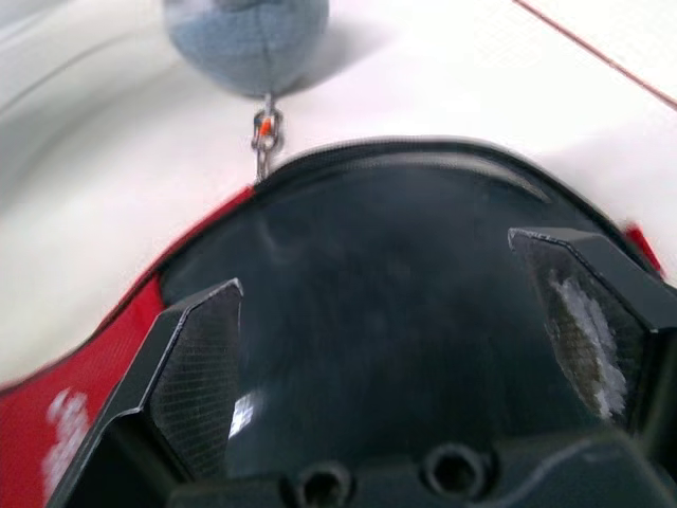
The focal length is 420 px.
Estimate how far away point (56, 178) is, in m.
0.226
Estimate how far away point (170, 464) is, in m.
0.064
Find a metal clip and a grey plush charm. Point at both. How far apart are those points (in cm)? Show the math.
Metal clip: at (267, 140), depth ≈ 20.2 cm
Grey plush charm: at (255, 47), depth ≈ 19.4 cm
Difference across the image ≈ 4.2 cm
Depth difference = 20.2 − 19.4 = 0.8 cm
Distance = √(difference across the image² + depth difference²) = √(4.2² + 0.8²) = 4.3 cm
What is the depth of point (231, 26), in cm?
18.6
